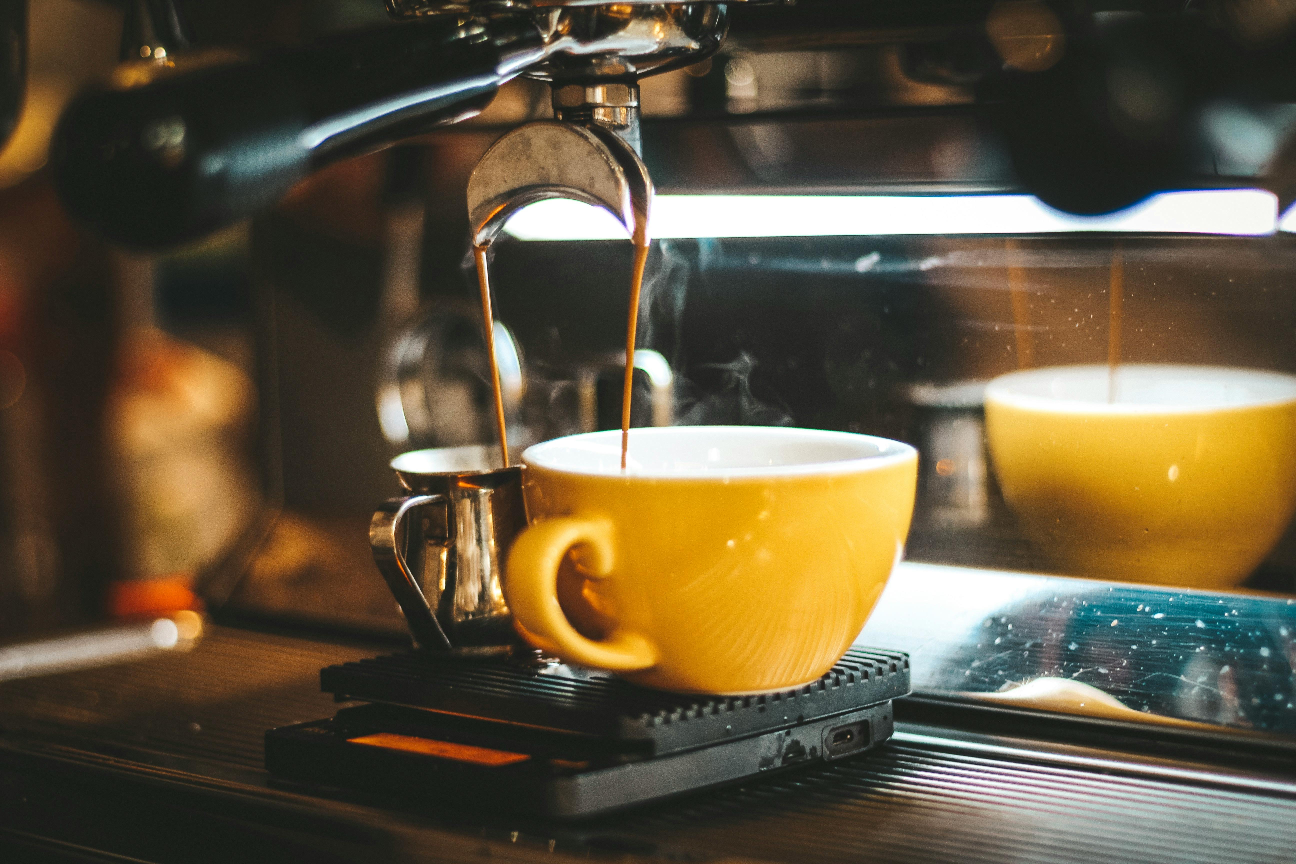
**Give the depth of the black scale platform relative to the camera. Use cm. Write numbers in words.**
Forty-four centimetres

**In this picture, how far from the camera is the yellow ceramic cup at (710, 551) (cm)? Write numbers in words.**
Forty-three centimetres

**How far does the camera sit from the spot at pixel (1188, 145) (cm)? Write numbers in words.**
Forty-seven centimetres

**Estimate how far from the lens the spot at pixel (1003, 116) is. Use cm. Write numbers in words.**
Fifty centimetres

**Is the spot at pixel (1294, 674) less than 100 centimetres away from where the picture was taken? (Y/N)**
Y

